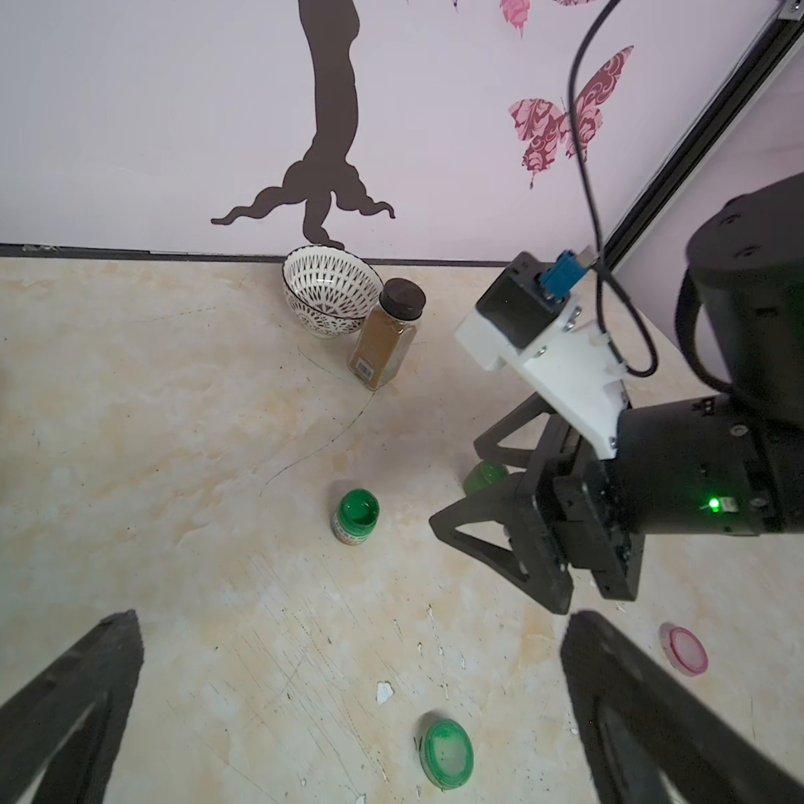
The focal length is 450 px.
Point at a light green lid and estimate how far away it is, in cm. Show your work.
Location: (447, 752)
Edges: (421, 762), (471, 745)
Span in the image = √((471 - 421)² + (762 - 745)²) = 53 px
Physical span ≈ 3.5 cm
Depth = focal length × physical span / span in the image = 450 × 3.5 / 53 = 29.7 cm
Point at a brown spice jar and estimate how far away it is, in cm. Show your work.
Location: (384, 335)
Edges: (364, 383), (413, 282)
Span in the image = √((413 - 364)² + (383 - 282)²) = 112 px
Physical span ≈ 10.8 cm
Depth = focal length × physical span / span in the image = 450 × 10.8 / 112 = 43.4 cm
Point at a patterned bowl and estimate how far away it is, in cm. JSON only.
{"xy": [329, 291], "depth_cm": 52.4}
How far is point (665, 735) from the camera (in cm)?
6.9
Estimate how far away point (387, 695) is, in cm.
30.5
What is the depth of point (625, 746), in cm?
7.9
